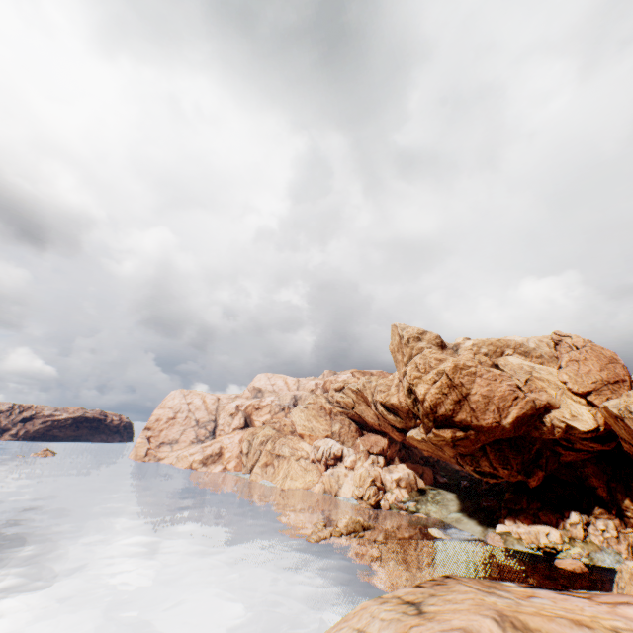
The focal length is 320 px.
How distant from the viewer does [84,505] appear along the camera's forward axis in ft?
197

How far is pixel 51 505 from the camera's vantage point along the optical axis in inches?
2297

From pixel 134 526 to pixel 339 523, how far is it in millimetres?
35092

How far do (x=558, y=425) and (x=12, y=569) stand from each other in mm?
81286

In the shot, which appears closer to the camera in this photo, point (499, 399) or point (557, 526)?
point (499, 399)

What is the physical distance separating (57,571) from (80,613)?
10581mm

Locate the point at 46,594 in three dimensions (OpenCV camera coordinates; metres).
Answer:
(-27.22, 28.12, 31.97)

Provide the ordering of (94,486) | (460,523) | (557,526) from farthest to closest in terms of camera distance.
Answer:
(94,486) → (460,523) → (557,526)

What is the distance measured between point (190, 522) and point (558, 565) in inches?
2437

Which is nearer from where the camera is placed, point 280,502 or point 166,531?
point 166,531

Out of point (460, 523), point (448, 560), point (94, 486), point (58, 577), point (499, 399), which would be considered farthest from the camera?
point (94, 486)

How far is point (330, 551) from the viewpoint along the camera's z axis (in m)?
49.1

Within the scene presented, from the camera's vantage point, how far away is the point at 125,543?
4544 centimetres

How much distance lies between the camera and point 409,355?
72.1 metres

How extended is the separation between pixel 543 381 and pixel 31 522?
9198 cm

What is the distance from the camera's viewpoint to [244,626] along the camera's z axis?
29.9 m

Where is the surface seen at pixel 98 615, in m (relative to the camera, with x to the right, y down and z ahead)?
(-20.37, 27.95, 29.56)

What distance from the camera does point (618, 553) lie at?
55812mm

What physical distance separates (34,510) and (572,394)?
98955mm

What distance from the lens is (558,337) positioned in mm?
72938

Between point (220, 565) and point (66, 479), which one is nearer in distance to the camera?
point (220, 565)

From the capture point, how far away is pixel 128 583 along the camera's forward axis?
3544 centimetres

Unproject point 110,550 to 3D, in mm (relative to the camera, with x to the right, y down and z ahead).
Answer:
(-27936, 31687, 42875)
